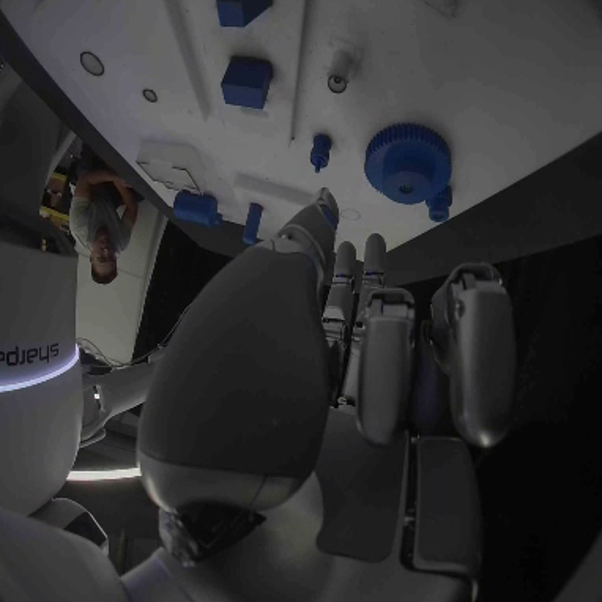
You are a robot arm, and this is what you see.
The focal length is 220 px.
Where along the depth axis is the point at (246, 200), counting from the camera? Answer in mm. 231 mm
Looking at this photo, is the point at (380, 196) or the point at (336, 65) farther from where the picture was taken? The point at (380, 196)
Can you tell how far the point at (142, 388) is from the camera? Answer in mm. 511 mm
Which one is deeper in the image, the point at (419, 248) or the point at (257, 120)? The point at (419, 248)
